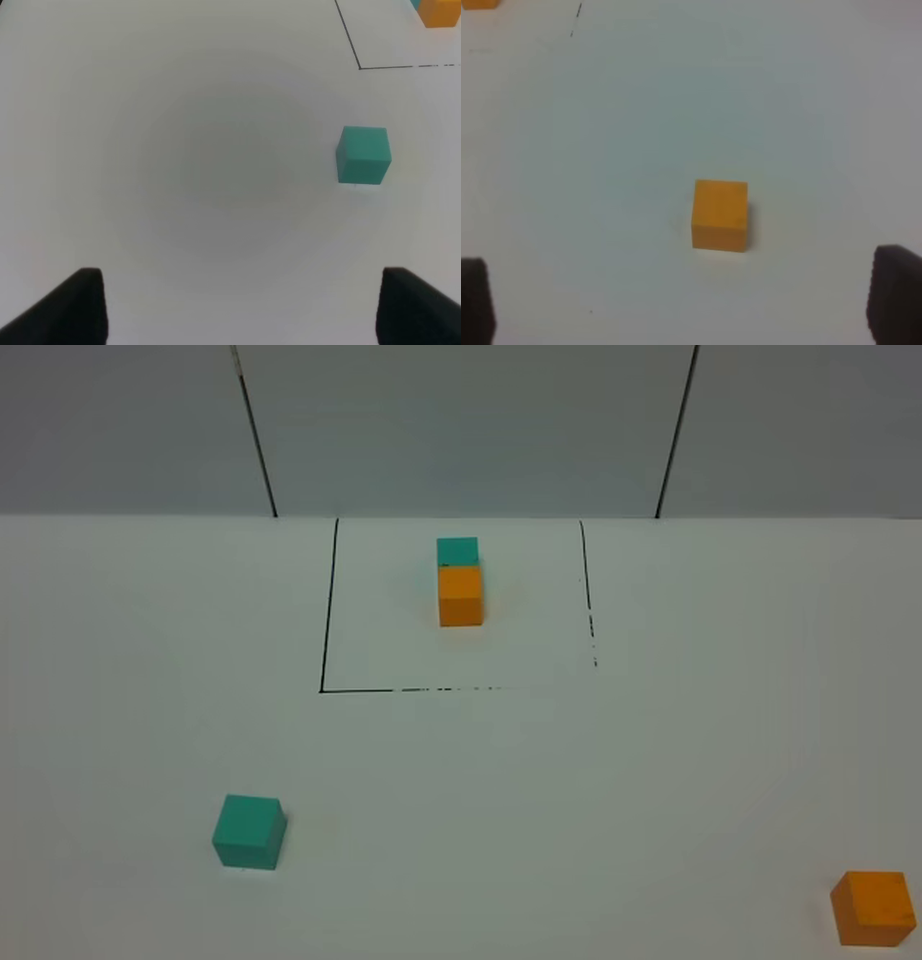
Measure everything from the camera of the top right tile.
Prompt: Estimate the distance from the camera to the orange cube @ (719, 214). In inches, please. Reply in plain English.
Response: Roughly 14 in.

